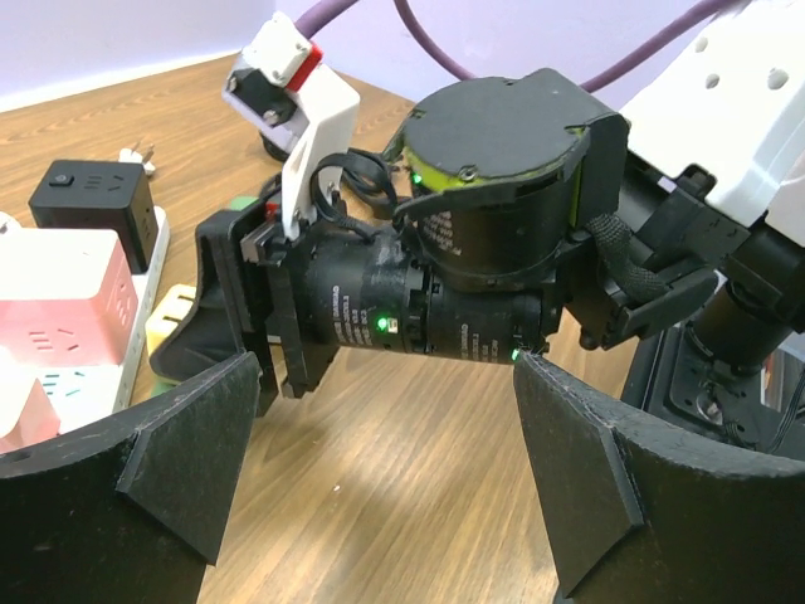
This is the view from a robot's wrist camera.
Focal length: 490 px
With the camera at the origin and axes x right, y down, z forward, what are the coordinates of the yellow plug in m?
(-0.130, -0.001, 0.275)
